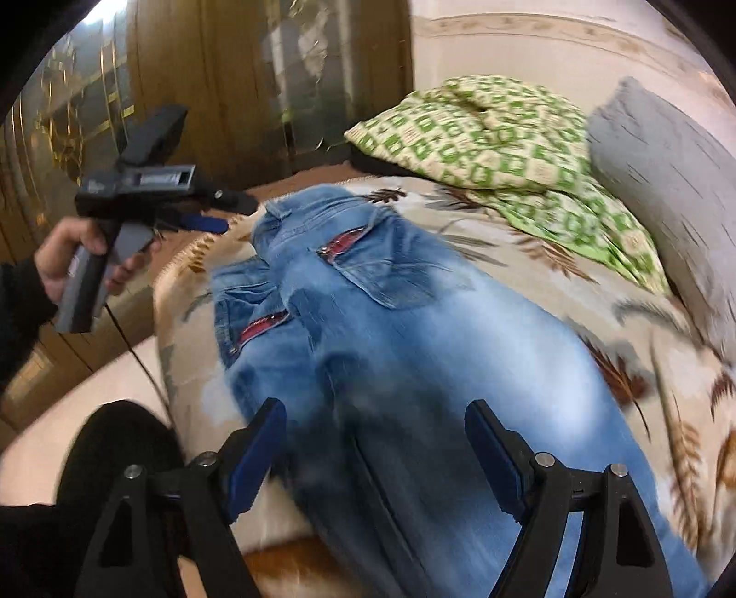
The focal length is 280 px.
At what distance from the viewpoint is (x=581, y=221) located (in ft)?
1.07

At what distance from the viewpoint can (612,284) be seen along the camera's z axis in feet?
0.93

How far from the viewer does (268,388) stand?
0.587 ft

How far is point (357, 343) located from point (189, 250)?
0.36 metres

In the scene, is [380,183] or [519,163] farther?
[380,183]

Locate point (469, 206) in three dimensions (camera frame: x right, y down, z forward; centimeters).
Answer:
(15.4, -18.7, 40.4)

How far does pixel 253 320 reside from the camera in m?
0.22

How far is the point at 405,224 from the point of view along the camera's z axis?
23.5 centimetres

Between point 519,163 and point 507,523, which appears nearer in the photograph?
point 507,523

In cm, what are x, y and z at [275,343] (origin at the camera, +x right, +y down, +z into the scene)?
(-7.0, 1.4, 19.4)

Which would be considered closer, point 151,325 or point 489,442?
point 489,442

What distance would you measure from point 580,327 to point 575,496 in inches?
9.58

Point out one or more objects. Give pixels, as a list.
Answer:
- wooden wardrobe (207, 92)
- leaf-patterned bed cover (621, 322)

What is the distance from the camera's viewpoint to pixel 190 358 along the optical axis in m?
0.23

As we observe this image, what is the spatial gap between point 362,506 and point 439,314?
12.5cm

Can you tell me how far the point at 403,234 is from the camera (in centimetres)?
22.5

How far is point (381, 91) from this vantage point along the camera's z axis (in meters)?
0.79

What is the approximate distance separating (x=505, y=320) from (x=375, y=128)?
506mm
